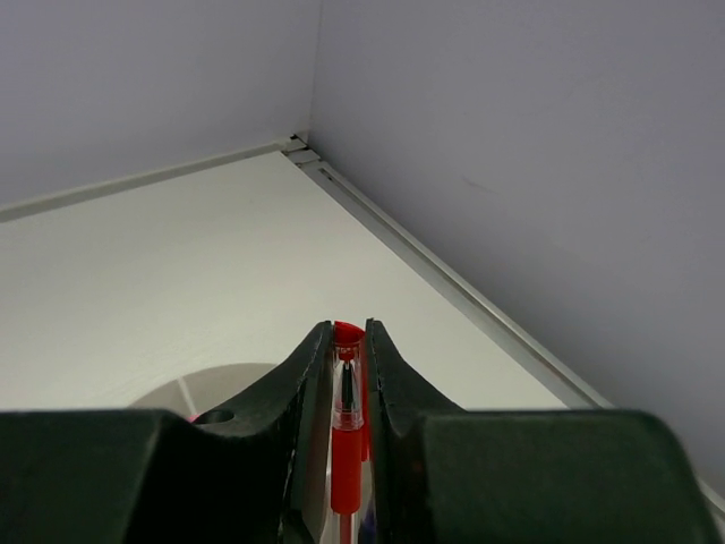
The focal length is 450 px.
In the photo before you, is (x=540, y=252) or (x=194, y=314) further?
(x=540, y=252)

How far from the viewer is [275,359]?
0.331 m

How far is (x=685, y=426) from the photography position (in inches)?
13.86

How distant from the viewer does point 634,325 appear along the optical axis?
0.356 meters

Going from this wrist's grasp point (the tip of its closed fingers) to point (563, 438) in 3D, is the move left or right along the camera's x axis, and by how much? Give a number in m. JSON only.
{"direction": "right", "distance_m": 0.020}

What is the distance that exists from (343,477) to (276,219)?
13.22 inches

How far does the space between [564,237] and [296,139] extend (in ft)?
1.184

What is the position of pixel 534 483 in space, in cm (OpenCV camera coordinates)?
(1.2, 1.5, 3.1)

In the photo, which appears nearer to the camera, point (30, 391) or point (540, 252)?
point (30, 391)

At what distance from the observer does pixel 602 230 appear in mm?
348

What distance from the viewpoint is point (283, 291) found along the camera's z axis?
14.99 inches

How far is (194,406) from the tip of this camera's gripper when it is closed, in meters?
0.104

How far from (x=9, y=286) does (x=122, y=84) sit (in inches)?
8.06

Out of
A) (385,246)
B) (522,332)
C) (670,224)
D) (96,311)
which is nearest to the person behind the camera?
(670,224)

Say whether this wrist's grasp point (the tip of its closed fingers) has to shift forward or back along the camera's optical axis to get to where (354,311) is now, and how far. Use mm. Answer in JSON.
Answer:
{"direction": "forward", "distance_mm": 230}

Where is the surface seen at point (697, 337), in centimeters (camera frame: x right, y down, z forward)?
(24.3, 4.5, 32.4)

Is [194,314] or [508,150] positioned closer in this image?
[194,314]

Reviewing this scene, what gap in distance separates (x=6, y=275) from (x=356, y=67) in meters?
0.379

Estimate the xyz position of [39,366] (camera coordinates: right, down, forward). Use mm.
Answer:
(-217, 61, 295)

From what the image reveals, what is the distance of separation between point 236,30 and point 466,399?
415 millimetres

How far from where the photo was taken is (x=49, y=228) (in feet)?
1.259

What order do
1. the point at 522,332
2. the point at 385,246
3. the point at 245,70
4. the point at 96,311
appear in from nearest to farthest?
the point at 96,311 < the point at 522,332 < the point at 385,246 < the point at 245,70

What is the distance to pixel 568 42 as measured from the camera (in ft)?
1.033

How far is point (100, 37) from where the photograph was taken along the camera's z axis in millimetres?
376

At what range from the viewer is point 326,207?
0.473 m

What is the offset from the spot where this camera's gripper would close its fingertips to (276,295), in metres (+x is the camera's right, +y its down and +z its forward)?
(-0.068, -0.002, 0.227)

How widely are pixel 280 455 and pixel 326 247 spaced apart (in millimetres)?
369
